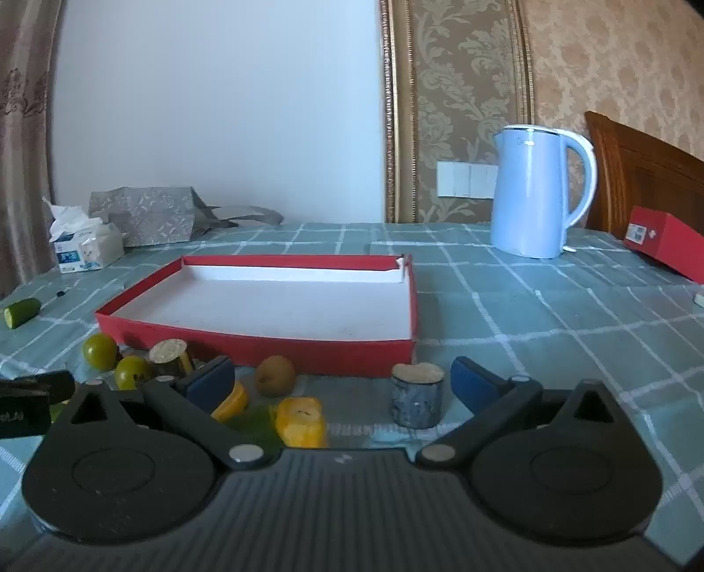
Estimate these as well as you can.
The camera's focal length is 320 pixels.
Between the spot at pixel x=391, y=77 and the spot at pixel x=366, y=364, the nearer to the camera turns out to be the spot at pixel x=366, y=364.
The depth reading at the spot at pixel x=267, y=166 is 86 cm.
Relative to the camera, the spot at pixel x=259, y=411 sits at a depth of 17 cm.
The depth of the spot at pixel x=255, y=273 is 43 cm.
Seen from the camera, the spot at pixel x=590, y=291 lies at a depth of 37 cm.
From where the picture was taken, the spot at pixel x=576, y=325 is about 29 cm away.
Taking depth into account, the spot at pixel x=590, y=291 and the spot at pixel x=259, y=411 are 45 cm apart.
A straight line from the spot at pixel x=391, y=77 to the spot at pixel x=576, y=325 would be 68 cm long.
